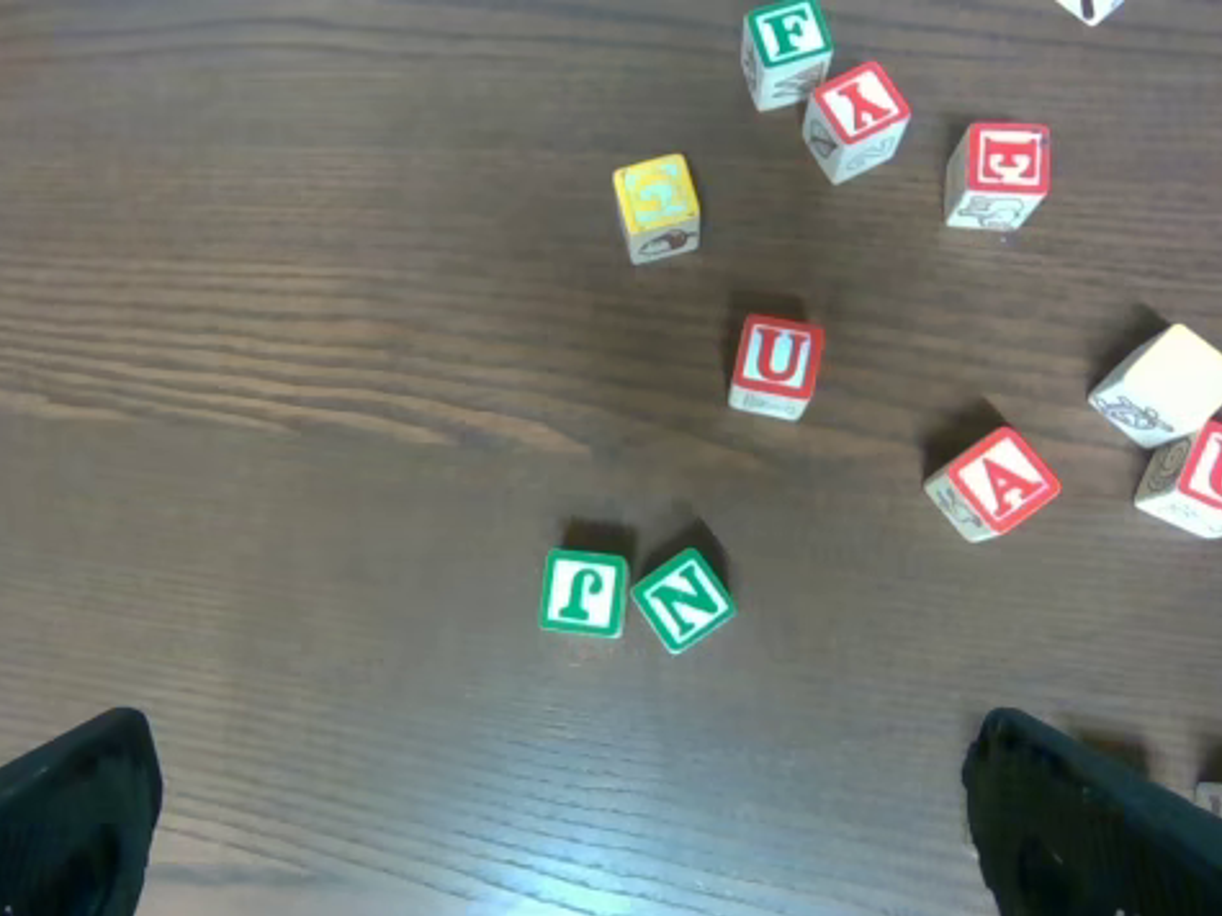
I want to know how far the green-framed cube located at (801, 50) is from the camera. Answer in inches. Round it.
14 in
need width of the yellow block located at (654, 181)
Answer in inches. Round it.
1 in
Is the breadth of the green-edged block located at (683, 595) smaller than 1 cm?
no
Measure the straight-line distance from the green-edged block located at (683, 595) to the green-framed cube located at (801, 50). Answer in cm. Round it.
23 cm
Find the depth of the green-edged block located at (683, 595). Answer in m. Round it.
0.31 m
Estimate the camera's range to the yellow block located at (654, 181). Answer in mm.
343 mm
